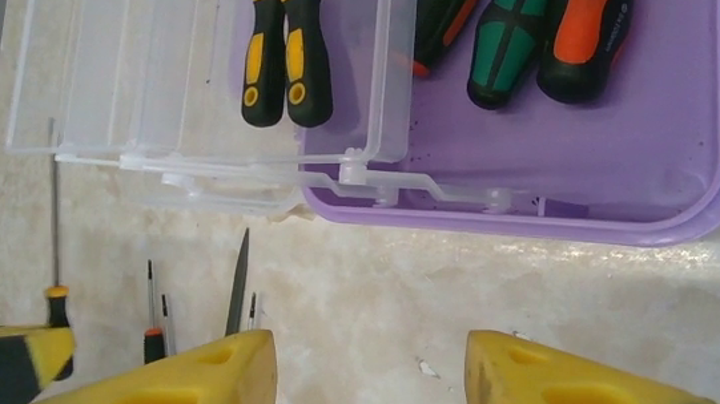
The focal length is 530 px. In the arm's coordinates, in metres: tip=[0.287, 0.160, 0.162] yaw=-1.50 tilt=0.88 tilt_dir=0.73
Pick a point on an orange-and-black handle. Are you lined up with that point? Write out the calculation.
Orange-and-black handle: pixel (594, 3)
Where the gripper would land, going straight down: (591, 304)
Gap right in the image: about 0.019 m
Gap up in the image: about 0.113 m
Image right, in the arm's axes = (cos(yaw), sin(yaw)) = (cos(-1.50), sin(-1.50)) = (0.071, -0.997)
Image up, in the arm's axes = (-sin(yaw), cos(yaw)) = (0.997, 0.071)
Move = gap right * image right + gap up * image up = 0.019 * (0.071, -0.997) + 0.113 * (0.997, 0.071) = (0.114, -0.011) m
New position = tip + move = (0.287, 0.160) + (0.114, -0.011) = (0.401, 0.149) m
Distance to move = sqrt(0.114^2 + (-0.011)^2) = 0.115 m
Lined up (within 0.02 m)? 0.115 >= 0.02, so no
